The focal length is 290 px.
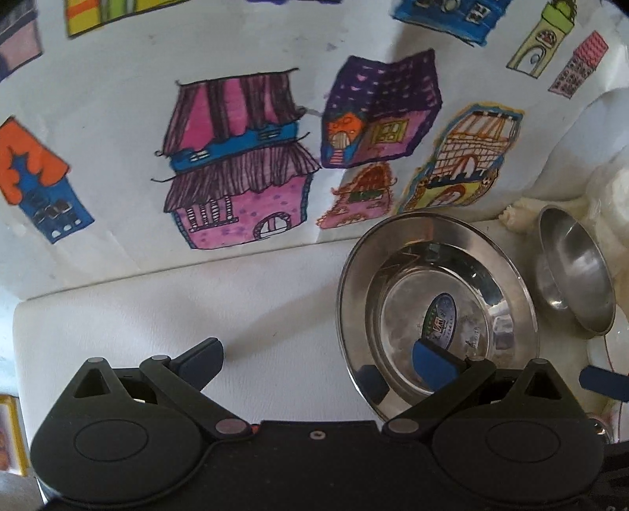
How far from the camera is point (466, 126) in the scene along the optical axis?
140 millimetres

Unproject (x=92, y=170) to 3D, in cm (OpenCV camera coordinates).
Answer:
(-9.9, -4.5, 9.3)

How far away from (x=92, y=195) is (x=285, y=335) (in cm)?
13.4

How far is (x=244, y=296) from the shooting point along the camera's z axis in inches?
7.07

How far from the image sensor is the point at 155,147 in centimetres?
10.0

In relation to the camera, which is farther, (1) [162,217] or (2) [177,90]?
(1) [162,217]

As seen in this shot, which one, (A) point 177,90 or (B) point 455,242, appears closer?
(A) point 177,90

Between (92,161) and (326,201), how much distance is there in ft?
0.42

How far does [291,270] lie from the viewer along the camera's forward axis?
0.19 metres

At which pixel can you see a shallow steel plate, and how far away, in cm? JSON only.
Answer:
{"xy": [436, 311], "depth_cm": 19.7}

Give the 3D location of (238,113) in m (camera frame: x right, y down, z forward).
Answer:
(-0.033, -0.065, 0.101)

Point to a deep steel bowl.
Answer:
(574,275)

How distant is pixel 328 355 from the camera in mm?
173

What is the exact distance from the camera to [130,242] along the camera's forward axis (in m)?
0.14

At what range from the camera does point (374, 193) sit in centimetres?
17.5

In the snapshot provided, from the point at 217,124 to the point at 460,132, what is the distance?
0.437 ft

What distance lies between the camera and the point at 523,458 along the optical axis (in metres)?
0.04

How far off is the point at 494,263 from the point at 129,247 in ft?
0.85

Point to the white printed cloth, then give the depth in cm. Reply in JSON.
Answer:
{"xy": [132, 223], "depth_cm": 13.2}
